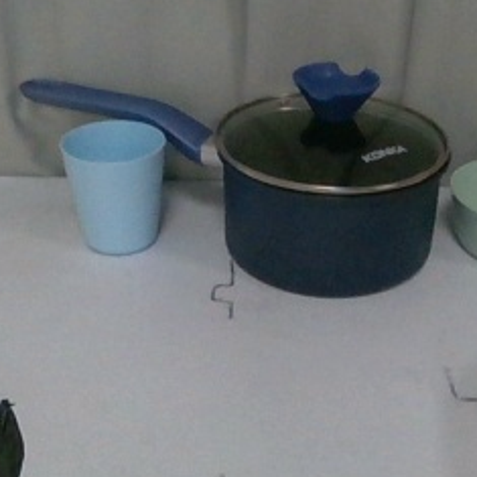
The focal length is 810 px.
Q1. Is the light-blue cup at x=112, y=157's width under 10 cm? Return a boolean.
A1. true

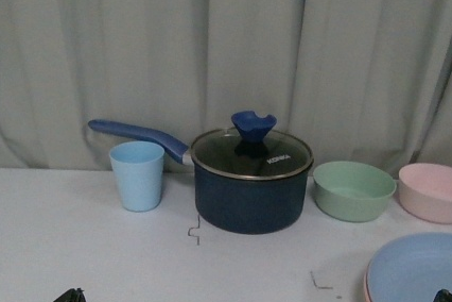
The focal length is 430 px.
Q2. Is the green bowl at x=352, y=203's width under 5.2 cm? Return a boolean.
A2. false

